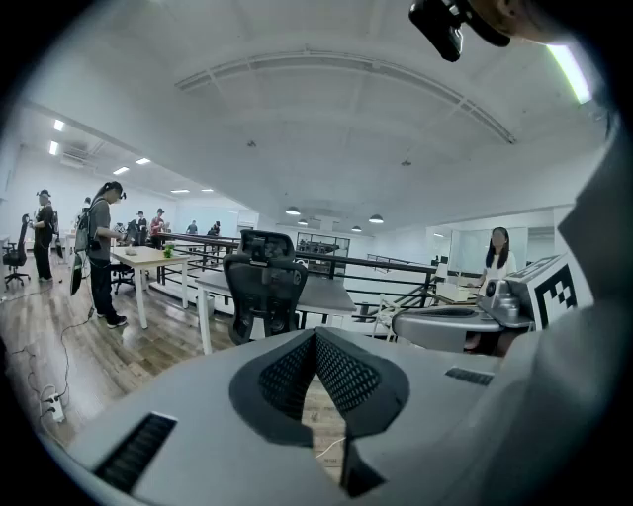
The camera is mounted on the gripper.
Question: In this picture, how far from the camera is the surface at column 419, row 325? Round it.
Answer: 11 centimeters

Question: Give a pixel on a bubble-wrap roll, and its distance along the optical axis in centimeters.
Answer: no bubble-wrap roll in view

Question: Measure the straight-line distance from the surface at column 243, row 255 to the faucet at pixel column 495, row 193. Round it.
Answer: faucet not visible

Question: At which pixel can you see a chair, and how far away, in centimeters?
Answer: column 264, row 294, 87 centimeters

